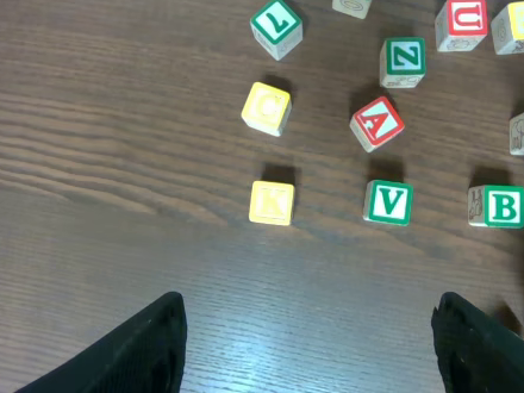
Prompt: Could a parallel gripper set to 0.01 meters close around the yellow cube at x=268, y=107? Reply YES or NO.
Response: NO

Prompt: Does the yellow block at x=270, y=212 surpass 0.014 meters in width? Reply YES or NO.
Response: YES

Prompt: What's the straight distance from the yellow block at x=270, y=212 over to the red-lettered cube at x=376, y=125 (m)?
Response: 0.10 meters

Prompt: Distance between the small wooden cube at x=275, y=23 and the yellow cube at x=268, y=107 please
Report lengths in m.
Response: 0.07 meters

